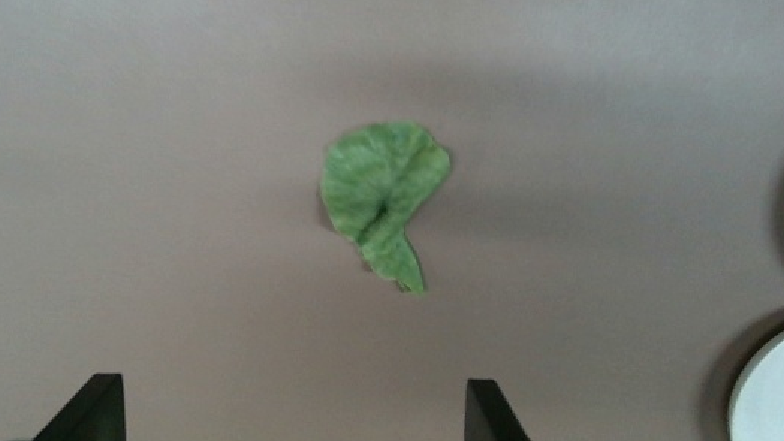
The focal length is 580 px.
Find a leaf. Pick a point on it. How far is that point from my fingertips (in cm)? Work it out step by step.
Where the fingertips would meet: at (295, 407), depth ~ 16.4 cm
Leaf: at (385, 168), depth ~ 46.5 cm
Forward = object depth - fingertip depth = 46.5 - 16.4 = 30.1 cm
Right of the fingertips ~ 5.3 cm
Down from the fingertips ~ -7.9 cm
Total distance = sqrt(forward**2 + right**2 + down**2) = sqrt(30.1**2 + 5.3**2 + (-7.9)**2) = 31.6 cm
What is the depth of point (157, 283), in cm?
48.9
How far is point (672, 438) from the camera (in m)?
0.557
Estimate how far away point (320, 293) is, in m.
0.499
